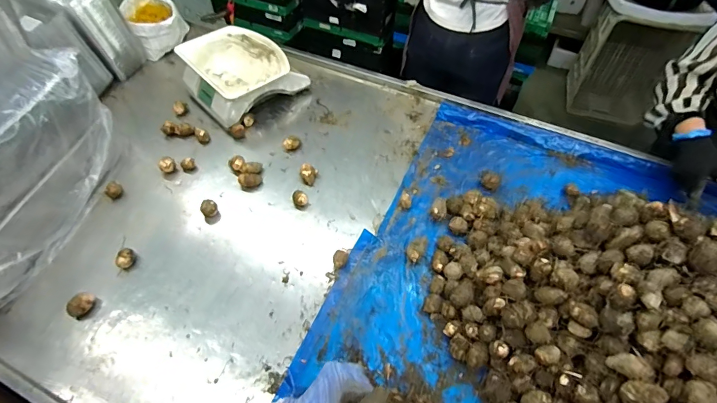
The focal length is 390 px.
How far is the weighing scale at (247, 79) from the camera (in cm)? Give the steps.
Endpoints: (189, 93), (279, 46)
Real span ≈ 28.7 cm
Span in pixels = √((279 − 189)² + (93 − 46)²) = 102 px
Depth = focal length × real span ÷ span in pixels = 390 × 28.7 ÷ 102 = 109.7 cm
